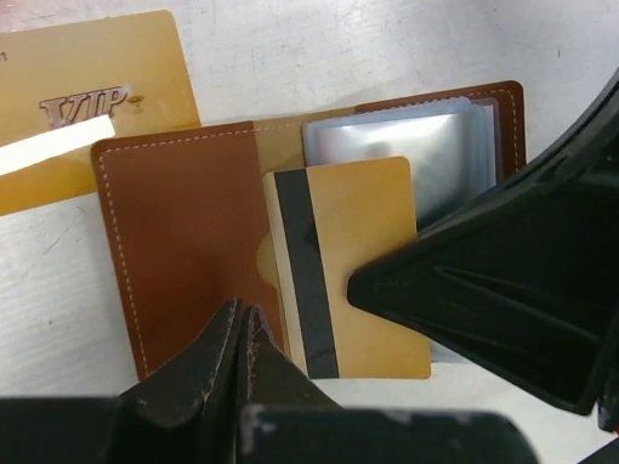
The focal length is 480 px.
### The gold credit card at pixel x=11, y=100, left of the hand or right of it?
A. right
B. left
B. left

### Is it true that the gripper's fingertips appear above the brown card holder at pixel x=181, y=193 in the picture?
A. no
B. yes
A. no

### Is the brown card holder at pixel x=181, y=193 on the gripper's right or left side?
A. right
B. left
B. left

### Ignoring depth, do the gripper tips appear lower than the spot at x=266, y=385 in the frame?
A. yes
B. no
B. no

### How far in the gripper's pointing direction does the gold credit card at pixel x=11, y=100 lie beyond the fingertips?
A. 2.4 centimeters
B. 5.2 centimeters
B. 5.2 centimeters

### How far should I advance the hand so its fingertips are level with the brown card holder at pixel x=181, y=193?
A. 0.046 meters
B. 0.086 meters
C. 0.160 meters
A. 0.046 meters

